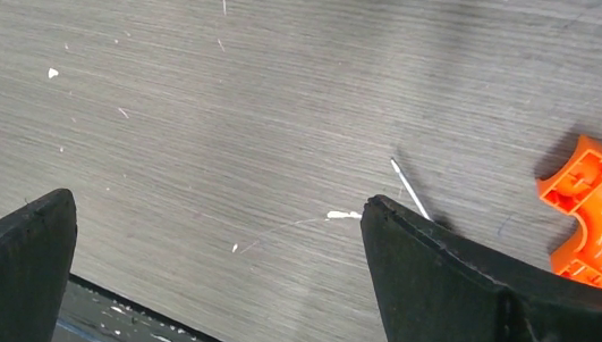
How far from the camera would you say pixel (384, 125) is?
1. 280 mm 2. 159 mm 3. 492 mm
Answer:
1.
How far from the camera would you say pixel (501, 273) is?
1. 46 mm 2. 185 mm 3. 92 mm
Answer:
3.
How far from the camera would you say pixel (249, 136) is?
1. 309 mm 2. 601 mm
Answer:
1.
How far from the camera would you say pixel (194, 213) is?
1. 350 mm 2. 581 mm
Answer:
1.
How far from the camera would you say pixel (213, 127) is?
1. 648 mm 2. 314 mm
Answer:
2.
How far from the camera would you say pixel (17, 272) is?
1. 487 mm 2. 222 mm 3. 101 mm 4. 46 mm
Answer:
3.
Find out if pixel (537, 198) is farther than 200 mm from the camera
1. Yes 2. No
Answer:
1.
